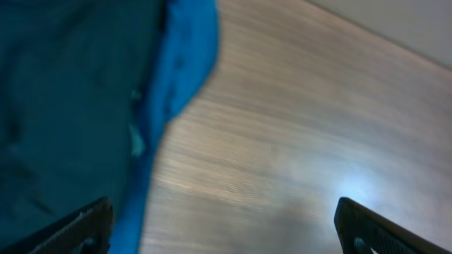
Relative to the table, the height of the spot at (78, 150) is 6 cm.
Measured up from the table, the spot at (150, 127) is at 3 cm.
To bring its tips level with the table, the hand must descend 24 cm.
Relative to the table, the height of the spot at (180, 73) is 2 cm.
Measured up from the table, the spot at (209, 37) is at 2 cm.
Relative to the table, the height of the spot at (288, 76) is 0 cm.
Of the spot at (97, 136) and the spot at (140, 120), the spot at (140, 120) is lower.
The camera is 34 cm above the table.
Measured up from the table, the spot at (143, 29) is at 6 cm.
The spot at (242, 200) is 0 cm above the table.
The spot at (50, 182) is 5 cm above the table.
